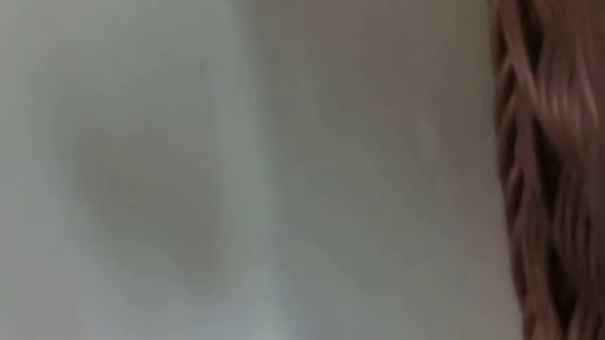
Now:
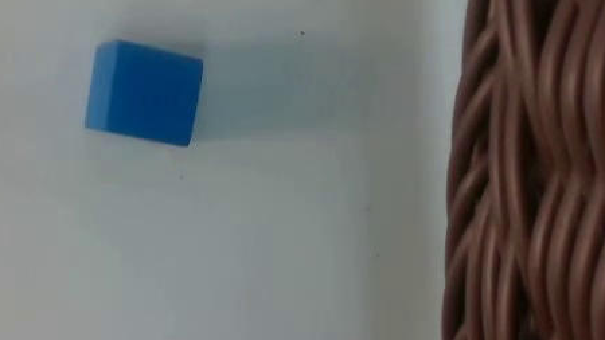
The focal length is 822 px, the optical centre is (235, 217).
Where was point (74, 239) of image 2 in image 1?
out of view
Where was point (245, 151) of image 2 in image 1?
out of view
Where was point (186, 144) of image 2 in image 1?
out of view
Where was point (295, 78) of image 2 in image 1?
out of view
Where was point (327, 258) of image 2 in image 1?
out of view
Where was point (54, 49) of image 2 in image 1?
out of view
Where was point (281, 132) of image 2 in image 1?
out of view
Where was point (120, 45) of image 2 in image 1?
out of view
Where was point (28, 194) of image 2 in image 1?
out of view
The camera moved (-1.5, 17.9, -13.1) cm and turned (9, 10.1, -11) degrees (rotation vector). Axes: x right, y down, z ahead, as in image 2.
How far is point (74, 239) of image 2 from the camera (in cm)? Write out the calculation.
Match in image 1: out of view, so can't triangulate
Depth ≈ 28.5 cm
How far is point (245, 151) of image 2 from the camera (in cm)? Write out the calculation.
Match in image 1: out of view, so can't triangulate
Depth ≈ 30.7 cm
